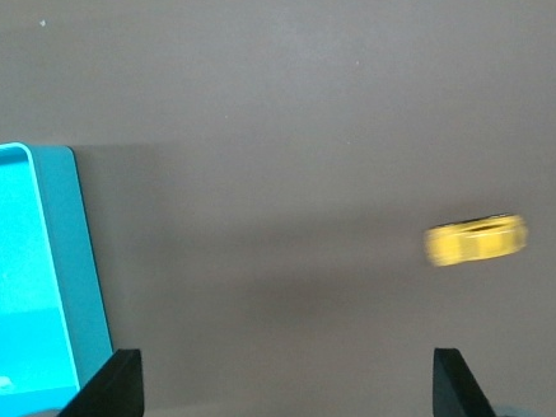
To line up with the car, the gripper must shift right.
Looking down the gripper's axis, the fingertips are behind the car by 40.3 centimeters.
